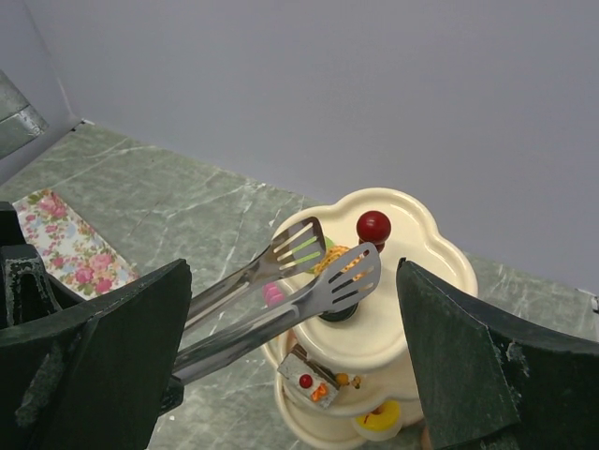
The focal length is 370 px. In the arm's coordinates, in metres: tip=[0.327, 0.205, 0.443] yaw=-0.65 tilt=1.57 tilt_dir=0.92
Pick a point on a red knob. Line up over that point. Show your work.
Red knob: at (372, 227)
Where the gripper would land: (282, 446)
Error right in the image ≈ 0.066 m
Error up in the image ≈ 0.108 m
Image right, in the arm's axes = (cos(yaw), sin(yaw)) = (cos(-0.65), sin(-0.65)) = (0.796, -0.605)
Image up, in the arm's axes = (-sin(yaw), cos(yaw)) = (0.605, 0.796)
Move = error right × image right + error up × image up = 0.066 × (0.796, -0.605) + 0.108 × (0.605, 0.796) = (0.118, 0.046) m
Target = tip + move = (0.327, 0.205) + (0.118, 0.046) = (0.445, 0.251) m
Distance to move = √(0.118² + 0.046²) = 0.127 m
Already lined up (within 0.02 m)? 0.127 ≥ 0.02, so no
